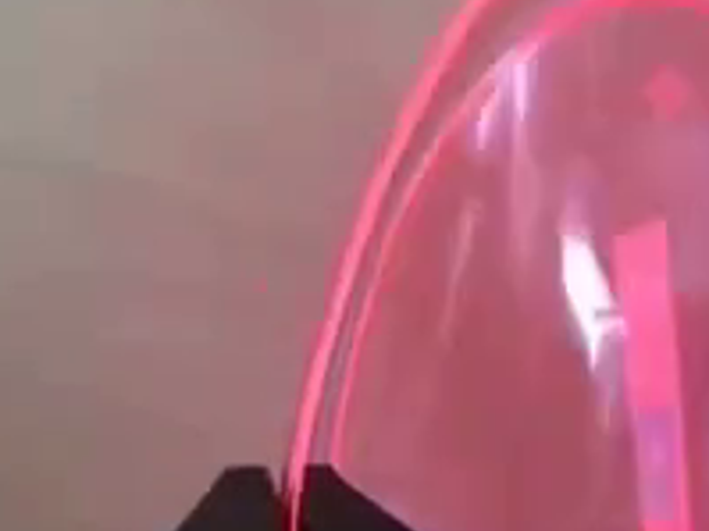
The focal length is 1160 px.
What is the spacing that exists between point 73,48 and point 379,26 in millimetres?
44

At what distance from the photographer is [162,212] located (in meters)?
0.149

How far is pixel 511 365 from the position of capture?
0.165 meters

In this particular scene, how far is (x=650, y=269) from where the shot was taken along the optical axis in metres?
0.176

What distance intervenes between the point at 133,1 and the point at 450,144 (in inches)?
1.84

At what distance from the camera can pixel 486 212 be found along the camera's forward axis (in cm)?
16.4

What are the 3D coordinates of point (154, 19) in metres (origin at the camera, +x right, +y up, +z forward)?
(-0.026, 0.032, 0.149)

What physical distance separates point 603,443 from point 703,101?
0.171 ft

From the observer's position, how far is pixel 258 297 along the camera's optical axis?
156 mm

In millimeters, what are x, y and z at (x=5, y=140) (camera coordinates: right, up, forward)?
(-44, 16, 139)

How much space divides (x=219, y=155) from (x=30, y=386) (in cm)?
4.0

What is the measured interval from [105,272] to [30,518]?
0.033 metres

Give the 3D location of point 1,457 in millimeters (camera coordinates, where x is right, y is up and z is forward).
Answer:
(-45, -24, 139)

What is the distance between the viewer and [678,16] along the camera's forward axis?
0.177m

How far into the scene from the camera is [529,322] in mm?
167

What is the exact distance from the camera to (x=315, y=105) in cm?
16.0

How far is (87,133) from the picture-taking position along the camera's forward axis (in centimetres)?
14.4
